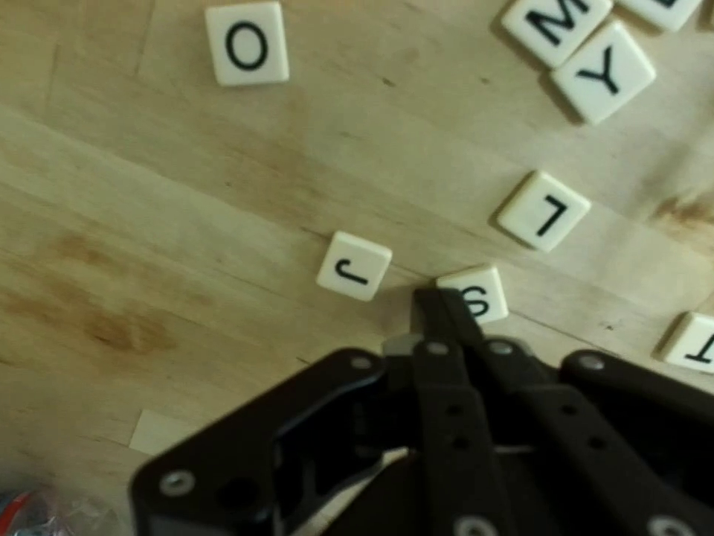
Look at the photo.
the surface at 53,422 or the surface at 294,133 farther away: the surface at 53,422
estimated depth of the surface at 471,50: 14 cm
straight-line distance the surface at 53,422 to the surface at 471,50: 20 cm
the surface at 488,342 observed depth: 13 cm
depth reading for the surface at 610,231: 16 cm
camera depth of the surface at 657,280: 17 cm
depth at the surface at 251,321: 18 cm
